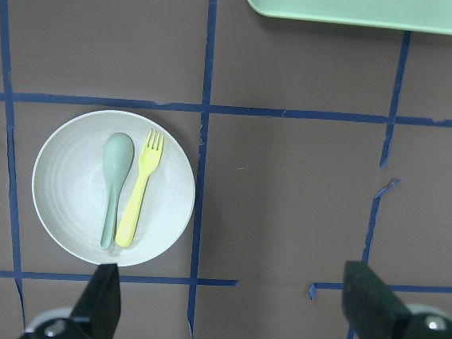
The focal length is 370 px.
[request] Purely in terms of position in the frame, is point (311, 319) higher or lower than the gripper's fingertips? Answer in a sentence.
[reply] Point (311, 319) is lower in the frame.
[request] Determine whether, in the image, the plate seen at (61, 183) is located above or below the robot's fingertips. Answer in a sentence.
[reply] In the image, the plate seen at (61, 183) is above the robot's fingertips.
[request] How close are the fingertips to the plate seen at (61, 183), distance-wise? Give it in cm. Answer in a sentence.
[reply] Distance from the claw tips to the plate seen at (61, 183) is estimated at 37.0 cm.
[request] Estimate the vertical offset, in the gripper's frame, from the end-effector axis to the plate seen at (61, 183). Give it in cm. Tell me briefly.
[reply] Go 3.0 cm down.
